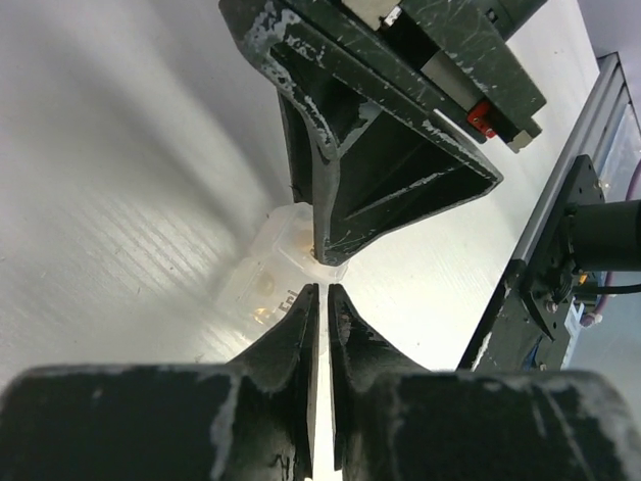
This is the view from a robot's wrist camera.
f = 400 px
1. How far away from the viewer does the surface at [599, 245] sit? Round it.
0.33 m.
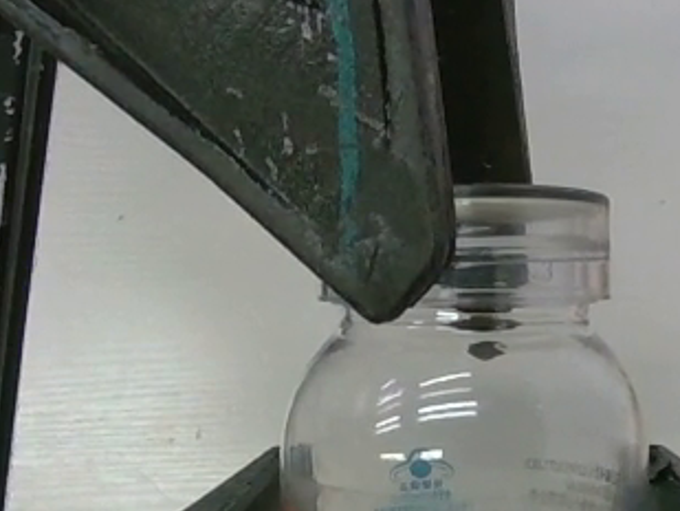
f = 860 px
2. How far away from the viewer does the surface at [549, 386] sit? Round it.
0.10 m.
